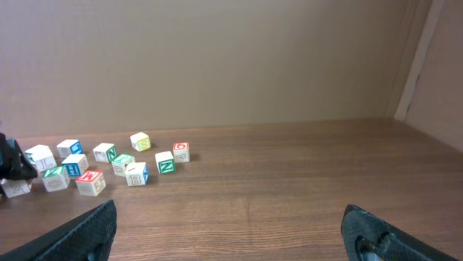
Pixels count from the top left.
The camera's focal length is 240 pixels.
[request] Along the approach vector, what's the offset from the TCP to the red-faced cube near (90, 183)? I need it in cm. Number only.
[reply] 23.6
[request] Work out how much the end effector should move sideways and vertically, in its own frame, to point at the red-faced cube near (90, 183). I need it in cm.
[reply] left by 22.8, down by 16.7
